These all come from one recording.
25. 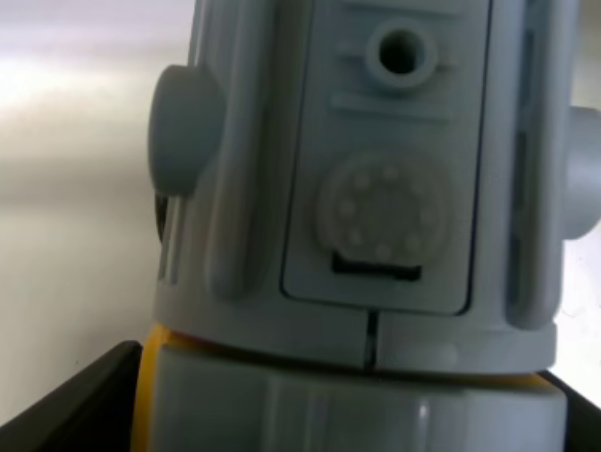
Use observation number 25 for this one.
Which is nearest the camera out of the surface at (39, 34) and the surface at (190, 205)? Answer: The surface at (190, 205)
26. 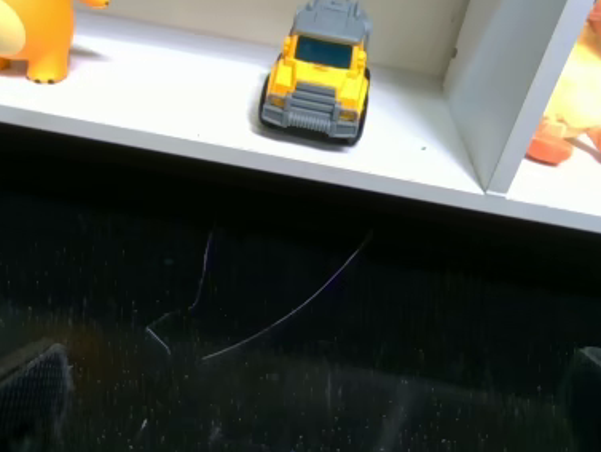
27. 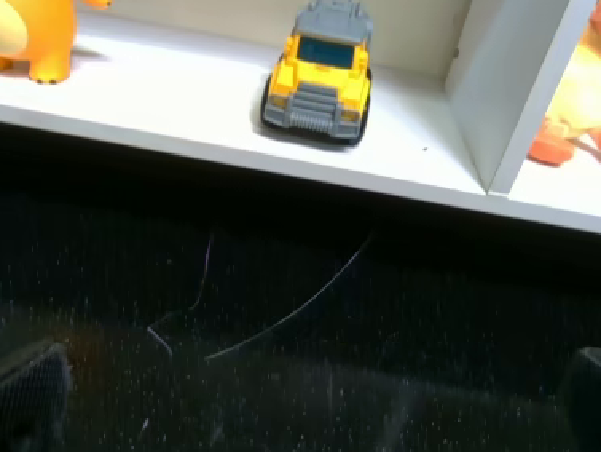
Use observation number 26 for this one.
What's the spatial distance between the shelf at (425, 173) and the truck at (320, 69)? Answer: Approximately 0.086 m
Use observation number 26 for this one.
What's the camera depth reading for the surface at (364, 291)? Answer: Approximately 0.363 m
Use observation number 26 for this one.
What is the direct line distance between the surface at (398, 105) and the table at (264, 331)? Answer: Approximately 0.191 m
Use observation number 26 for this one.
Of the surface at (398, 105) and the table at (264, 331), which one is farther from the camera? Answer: The surface at (398, 105)
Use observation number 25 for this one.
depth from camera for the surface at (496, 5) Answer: Approximately 0.065 m
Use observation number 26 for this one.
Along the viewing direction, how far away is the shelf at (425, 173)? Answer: Approximately 0.305 m
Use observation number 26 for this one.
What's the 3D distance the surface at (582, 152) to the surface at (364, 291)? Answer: Approximately 0.185 m
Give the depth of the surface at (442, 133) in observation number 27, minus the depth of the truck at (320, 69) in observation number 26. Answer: 0.071 m
